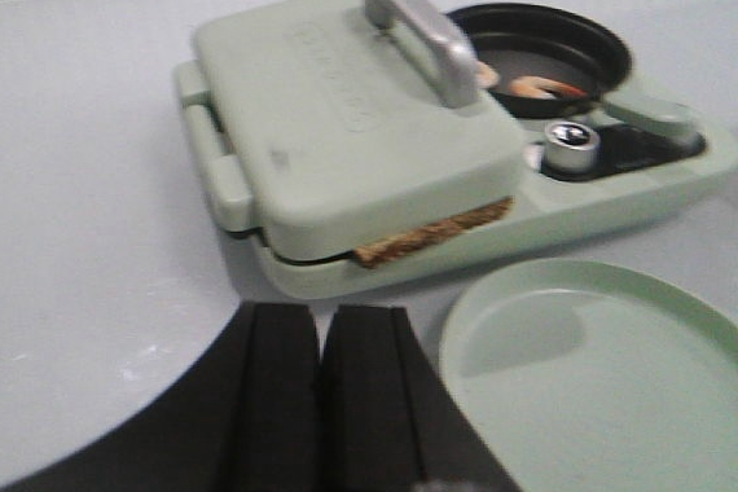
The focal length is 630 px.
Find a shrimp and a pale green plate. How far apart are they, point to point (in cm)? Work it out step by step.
Shrimp: pixel (537, 87), depth ≈ 50.9 cm
Pale green plate: pixel (592, 372), depth ≈ 37.0 cm
Gap across the image ≈ 19.2 cm
Depth gap = 50.9 - 37.0 = 13.9 cm
Straight-line distance = sqrt(gap across the image^2 + depth gap^2) = sqrt(19.2^2 + 13.9^2) = 23.7 cm
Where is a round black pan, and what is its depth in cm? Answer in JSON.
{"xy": [523, 40], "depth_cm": 58.0}
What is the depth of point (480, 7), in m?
0.584
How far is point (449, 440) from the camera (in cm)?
7.9
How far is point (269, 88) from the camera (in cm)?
43.0
